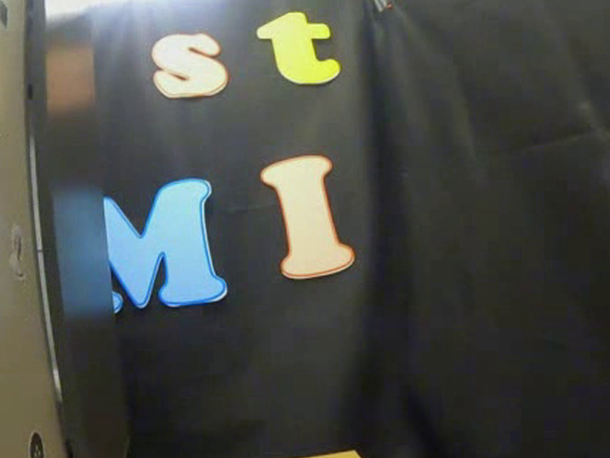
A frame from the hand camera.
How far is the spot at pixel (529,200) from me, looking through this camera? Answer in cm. I'd estimate 79.8 centimeters.
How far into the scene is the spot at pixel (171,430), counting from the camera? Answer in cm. I'd say 81.9 centimeters.
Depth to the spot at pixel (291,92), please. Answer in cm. Roughly 111.8 centimeters.
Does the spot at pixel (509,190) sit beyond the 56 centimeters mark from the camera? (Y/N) Y
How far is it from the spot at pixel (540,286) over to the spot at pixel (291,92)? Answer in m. ~0.763 meters
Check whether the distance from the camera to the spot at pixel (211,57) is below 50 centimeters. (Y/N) N
